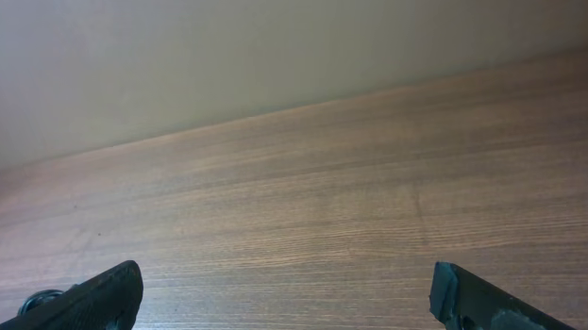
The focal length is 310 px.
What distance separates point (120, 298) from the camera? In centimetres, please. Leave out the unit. 8.2
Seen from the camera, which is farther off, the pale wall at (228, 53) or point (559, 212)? pale wall at (228, 53)
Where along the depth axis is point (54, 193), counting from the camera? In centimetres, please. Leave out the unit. 58.9
